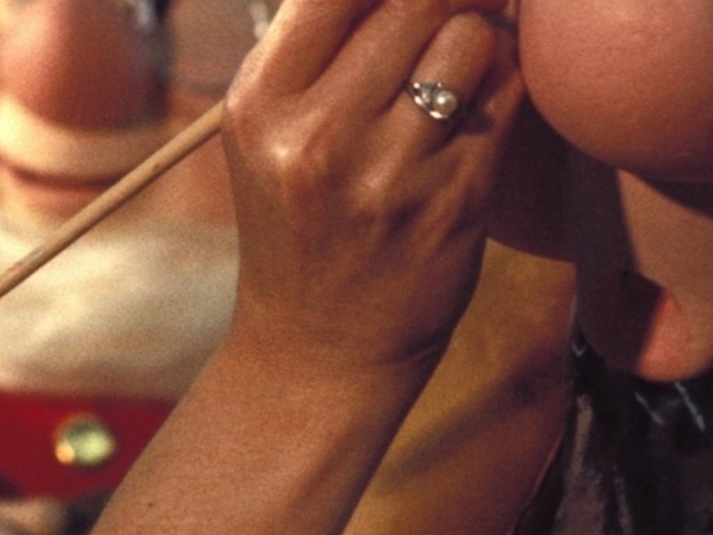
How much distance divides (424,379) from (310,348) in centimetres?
4

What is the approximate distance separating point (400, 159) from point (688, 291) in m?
0.11

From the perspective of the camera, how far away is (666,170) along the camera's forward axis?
24.0 inches

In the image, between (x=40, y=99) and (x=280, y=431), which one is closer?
(x=280, y=431)

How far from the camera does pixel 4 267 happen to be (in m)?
1.26

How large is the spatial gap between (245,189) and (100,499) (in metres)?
0.62

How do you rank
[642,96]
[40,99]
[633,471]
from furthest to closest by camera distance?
1. [40,99]
2. [633,471]
3. [642,96]

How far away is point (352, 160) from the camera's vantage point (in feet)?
1.95

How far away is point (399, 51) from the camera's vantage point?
593 mm

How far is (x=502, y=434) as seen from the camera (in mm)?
738

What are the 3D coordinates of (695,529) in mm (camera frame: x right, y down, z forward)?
(104, 81, 721)

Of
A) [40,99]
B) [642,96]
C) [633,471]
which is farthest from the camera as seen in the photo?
[40,99]

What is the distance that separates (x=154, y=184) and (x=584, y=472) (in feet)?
2.16

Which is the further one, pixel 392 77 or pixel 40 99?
pixel 40 99

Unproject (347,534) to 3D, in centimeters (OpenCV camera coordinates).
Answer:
(0, 9, 74)

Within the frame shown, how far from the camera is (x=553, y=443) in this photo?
0.75 metres

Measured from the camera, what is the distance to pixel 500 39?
62 centimetres

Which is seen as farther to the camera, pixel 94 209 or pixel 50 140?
pixel 50 140

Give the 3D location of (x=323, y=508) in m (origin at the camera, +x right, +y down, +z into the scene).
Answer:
(-0.01, 0.07, 0.63)

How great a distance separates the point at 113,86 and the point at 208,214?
104 millimetres

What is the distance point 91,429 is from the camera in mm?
1237

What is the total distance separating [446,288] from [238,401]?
2.6 inches

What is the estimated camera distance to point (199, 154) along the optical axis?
52.9 inches
